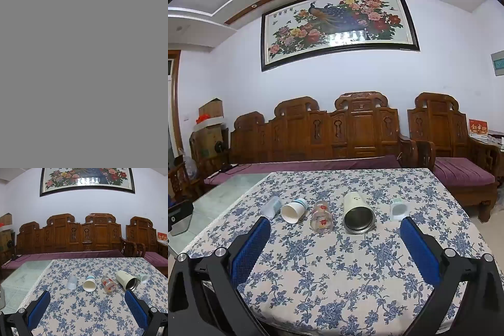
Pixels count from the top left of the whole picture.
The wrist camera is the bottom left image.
Question: Measure the width of the frosted plastic cup seen at 71,282 from the image.
Options: 5 cm | 3 cm
Answer: 5 cm

Question: Need to know the nearer one: the cream steel-lined tumbler seen at 127,282 or the small pale green cup seen at 142,277.
Options: the cream steel-lined tumbler | the small pale green cup
Answer: the cream steel-lined tumbler

